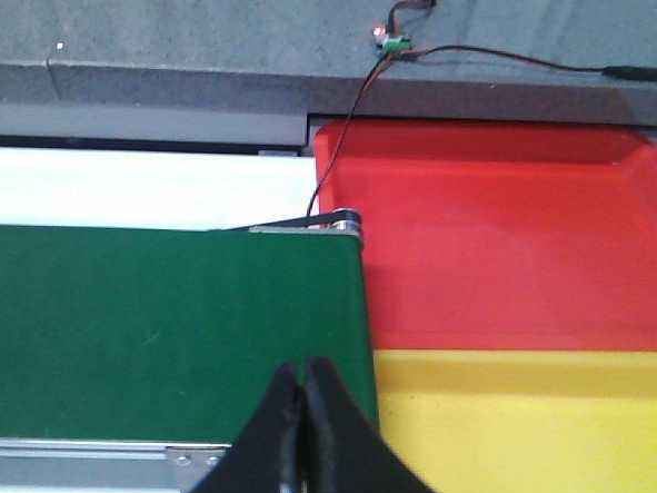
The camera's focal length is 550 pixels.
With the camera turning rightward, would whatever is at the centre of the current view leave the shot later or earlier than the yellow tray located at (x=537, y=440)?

earlier

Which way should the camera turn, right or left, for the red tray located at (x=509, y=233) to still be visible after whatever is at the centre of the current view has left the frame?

right

